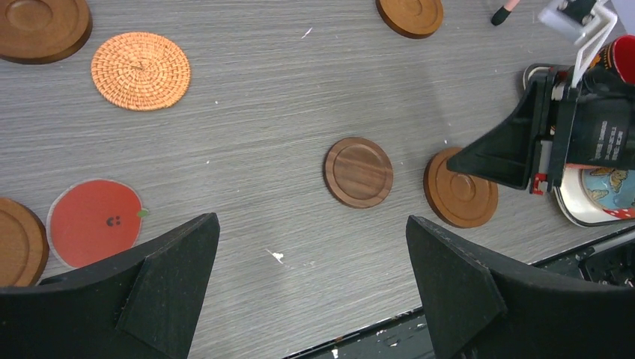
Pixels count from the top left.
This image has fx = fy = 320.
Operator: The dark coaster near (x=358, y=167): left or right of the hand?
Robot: Right
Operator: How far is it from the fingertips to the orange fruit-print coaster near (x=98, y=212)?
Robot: Approximately 265 mm
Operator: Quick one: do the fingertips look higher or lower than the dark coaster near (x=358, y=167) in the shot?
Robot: Lower
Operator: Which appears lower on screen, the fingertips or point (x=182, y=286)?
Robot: Point (x=182, y=286)
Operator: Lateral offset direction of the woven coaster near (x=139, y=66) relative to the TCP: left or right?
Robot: Left
